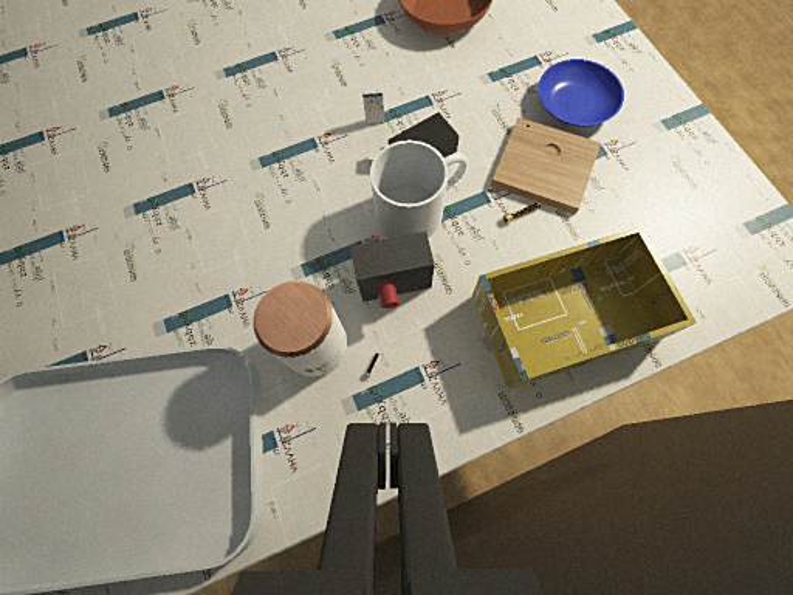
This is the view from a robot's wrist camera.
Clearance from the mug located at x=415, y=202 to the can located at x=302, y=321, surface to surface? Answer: roughly 12.3 centimeters
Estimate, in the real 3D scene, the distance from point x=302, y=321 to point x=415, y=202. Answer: roughly 24.2 centimeters
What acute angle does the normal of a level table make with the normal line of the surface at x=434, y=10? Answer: roughly 0°
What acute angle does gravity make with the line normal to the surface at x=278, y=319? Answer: roughly 0°
